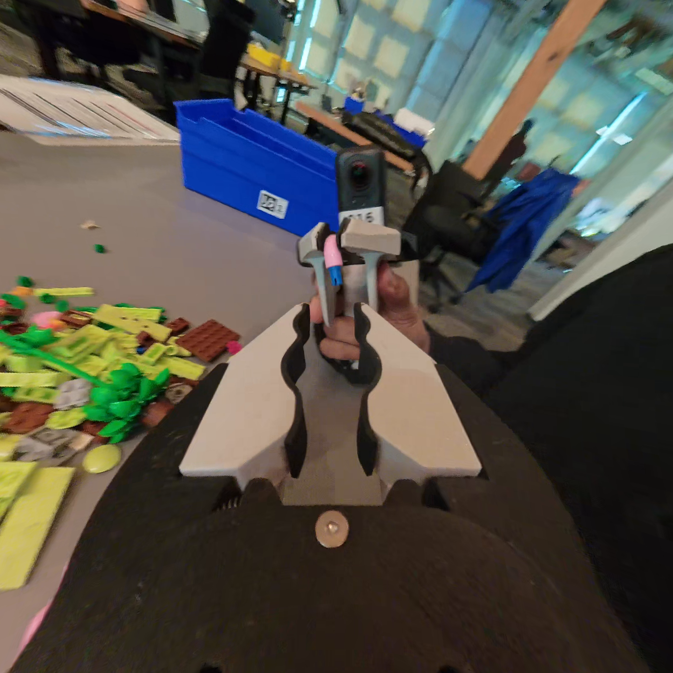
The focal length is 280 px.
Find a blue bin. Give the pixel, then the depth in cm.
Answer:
[255, 171], 40.4 cm

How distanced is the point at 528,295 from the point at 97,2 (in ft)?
13.673

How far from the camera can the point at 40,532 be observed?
13.2 centimetres

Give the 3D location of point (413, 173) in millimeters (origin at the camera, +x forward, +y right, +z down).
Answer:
(1469, 400, -847)

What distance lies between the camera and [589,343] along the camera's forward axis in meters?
0.244

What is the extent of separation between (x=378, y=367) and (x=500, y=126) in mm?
2932

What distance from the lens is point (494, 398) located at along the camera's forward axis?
281 mm

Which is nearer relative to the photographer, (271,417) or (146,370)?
(271,417)

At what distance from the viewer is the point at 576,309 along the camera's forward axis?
11.37 inches

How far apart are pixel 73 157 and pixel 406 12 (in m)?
7.140

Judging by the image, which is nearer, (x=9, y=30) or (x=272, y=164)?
(x=272, y=164)

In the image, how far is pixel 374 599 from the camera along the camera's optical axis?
0.042 meters

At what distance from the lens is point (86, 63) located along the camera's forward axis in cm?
202.8

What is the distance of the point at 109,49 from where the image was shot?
188.6 cm

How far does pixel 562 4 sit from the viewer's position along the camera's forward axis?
3497 millimetres

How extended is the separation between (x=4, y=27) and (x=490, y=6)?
641.6cm

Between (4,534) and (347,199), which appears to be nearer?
(4,534)

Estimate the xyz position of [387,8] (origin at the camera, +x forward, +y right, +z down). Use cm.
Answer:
(489.0, 88.9, -567.9)
